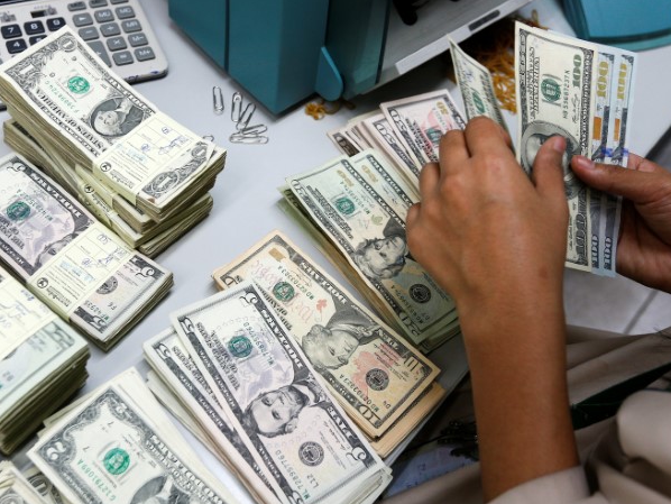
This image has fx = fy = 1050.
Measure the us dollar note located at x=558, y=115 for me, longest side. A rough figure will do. Around 6 in long.
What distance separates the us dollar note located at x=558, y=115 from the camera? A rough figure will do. I'd say 25 in.
